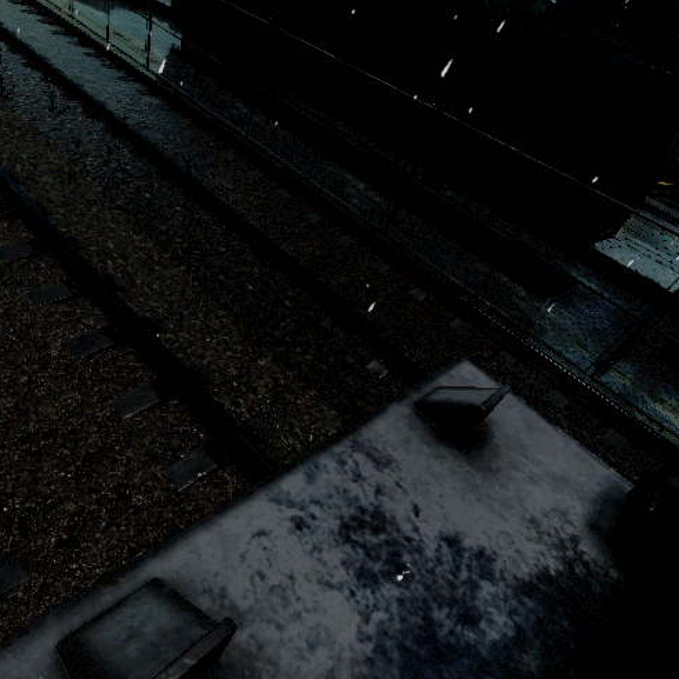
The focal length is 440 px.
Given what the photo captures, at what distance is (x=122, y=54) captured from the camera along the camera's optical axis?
38.7 ft

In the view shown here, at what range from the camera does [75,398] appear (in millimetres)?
3213

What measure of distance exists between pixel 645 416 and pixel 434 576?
20.7 ft

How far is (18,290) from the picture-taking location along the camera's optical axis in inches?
152

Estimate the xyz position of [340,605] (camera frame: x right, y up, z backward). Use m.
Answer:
(0.00, -0.83, -1.32)

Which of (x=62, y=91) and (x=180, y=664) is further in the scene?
(x=62, y=91)

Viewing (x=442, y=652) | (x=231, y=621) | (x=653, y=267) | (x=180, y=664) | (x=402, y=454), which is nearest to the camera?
(x=180, y=664)

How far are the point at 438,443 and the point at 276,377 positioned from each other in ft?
8.26

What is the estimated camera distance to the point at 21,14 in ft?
36.6

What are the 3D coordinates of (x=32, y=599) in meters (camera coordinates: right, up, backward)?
(-1.66, -1.41, -2.15)

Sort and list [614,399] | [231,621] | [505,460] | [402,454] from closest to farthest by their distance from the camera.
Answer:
[231,621], [402,454], [505,460], [614,399]

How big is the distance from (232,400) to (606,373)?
20.2 ft

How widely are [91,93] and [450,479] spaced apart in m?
10.0

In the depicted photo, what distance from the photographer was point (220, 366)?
4064 millimetres

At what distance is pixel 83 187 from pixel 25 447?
4.37 meters

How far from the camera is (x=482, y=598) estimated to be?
1530 millimetres

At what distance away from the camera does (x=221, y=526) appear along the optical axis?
1.37 meters

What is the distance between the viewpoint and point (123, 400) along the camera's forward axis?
131 inches

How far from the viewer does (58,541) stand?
2416 millimetres

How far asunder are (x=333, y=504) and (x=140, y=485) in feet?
6.24

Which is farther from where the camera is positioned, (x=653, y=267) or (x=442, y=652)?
(x=653, y=267)

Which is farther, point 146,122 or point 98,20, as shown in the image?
point 98,20

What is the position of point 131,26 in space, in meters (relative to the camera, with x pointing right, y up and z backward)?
(-7.88, 11.66, -16.94)
